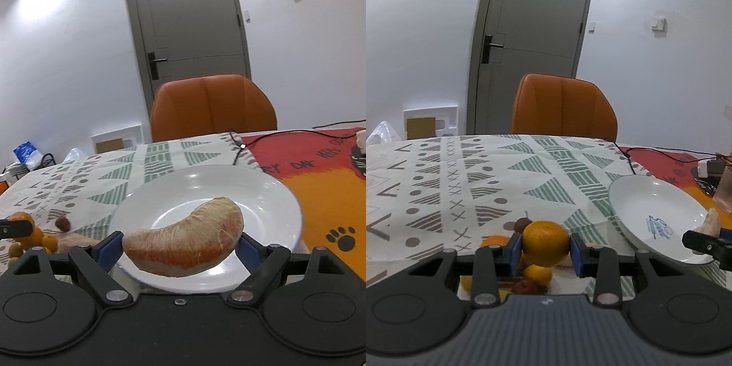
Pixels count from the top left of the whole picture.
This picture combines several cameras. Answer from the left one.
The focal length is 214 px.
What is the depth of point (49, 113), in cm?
160.3
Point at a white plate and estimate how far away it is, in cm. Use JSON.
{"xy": [274, 194], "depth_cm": 23.4}
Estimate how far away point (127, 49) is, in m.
1.410
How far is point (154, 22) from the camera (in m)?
1.312
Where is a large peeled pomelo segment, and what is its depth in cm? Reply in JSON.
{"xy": [184, 243], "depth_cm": 11.5}
